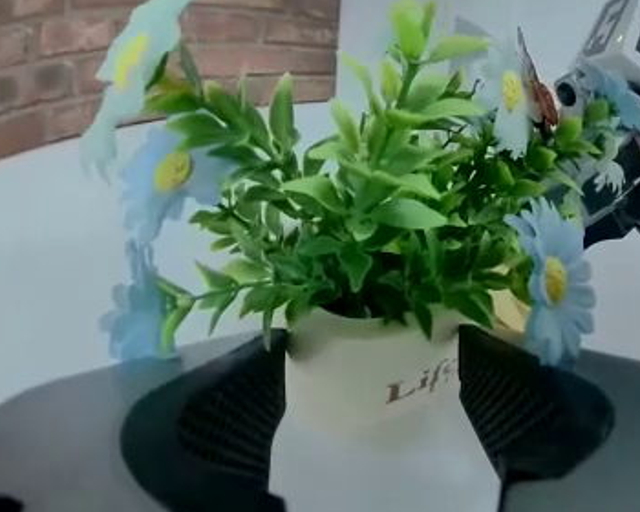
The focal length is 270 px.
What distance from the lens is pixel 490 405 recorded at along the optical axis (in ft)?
0.23

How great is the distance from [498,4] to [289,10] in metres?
0.44

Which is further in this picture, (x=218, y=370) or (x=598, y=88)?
(x=598, y=88)

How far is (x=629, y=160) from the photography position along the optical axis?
81mm

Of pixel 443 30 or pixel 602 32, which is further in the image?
pixel 443 30

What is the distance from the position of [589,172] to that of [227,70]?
52.2cm

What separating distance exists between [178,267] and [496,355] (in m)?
0.24

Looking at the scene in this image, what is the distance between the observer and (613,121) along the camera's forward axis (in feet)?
0.28

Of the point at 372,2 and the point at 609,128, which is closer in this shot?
the point at 609,128

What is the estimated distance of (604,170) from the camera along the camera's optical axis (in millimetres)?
87

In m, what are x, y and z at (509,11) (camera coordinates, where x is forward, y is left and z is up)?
(0.337, -0.374, 0.489)

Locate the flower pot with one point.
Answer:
(368,372)

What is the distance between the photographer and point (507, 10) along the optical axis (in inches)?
13.27

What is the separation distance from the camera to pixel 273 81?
18.52 inches

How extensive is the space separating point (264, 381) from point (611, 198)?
0.562ft

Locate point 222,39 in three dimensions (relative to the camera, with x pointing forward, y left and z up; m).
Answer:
(0.375, 0.183, 0.352)

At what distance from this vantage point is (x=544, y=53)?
0.34 metres

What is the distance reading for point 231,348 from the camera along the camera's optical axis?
77 mm
